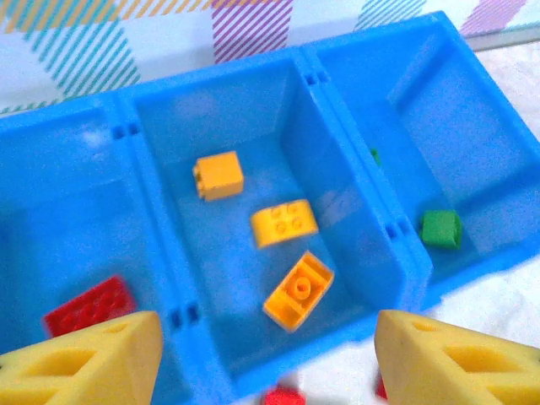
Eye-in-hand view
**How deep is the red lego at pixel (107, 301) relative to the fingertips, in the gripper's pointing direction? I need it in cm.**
14.1 cm

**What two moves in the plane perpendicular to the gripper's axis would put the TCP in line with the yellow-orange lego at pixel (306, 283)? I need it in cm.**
3.5 cm to the right, 11.0 cm down

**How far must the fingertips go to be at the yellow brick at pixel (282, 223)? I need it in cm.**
22.5 cm

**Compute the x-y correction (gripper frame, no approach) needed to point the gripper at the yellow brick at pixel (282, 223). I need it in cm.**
1.6 cm to the right, 8.3 cm down

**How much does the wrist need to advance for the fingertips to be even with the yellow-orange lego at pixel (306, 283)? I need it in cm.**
15.4 cm

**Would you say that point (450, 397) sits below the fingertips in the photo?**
yes

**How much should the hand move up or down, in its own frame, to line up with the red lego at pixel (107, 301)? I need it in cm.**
12.0 cm down

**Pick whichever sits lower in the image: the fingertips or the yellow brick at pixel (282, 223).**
the fingertips

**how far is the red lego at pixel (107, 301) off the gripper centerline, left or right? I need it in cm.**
13.1 cm to the left

